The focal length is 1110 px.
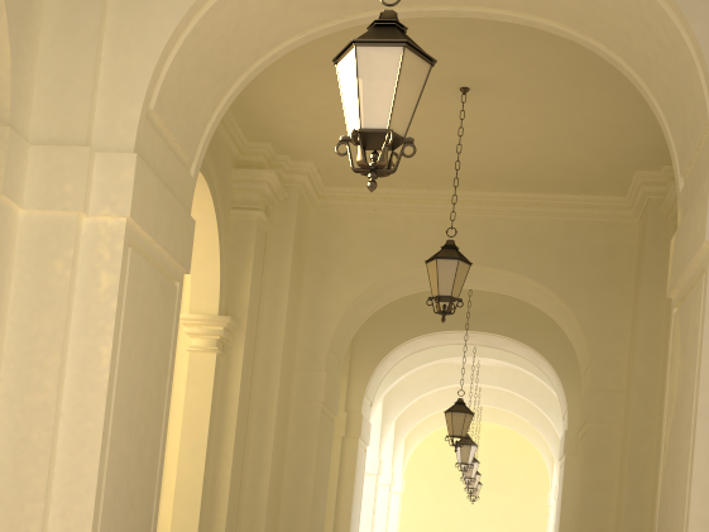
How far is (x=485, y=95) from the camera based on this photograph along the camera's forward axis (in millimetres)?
12664

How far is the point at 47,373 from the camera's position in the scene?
22.9ft

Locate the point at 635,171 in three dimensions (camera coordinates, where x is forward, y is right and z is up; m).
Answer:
(14.54, 3.46, 1.12)

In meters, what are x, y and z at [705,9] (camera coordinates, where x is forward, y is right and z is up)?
(7.17, 2.07, 1.48)

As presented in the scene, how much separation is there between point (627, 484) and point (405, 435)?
19.1m

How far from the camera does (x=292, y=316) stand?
15.2 meters

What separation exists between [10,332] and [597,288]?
9.94 meters

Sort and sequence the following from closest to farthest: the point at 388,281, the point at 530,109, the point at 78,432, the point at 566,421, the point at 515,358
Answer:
the point at 78,432, the point at 530,109, the point at 388,281, the point at 566,421, the point at 515,358

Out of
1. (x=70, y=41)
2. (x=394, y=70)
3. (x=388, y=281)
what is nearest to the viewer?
(x=394, y=70)

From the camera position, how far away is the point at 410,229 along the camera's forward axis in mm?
15935

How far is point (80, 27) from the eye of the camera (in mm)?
7573

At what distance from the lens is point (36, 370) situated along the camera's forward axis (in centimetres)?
700

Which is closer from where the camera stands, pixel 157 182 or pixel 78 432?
pixel 78 432

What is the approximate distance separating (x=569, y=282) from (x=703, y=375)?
351 inches

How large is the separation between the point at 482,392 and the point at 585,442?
1777cm

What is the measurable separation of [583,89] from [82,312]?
6.94m

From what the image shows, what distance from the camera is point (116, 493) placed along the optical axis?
23.8 ft

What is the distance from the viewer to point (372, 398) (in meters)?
21.0

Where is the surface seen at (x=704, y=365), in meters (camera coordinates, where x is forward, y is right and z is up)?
(6.61, 2.03, -0.59)

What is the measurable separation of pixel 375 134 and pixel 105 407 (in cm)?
272

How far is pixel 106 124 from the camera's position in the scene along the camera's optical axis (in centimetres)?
749

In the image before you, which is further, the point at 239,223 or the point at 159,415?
the point at 239,223
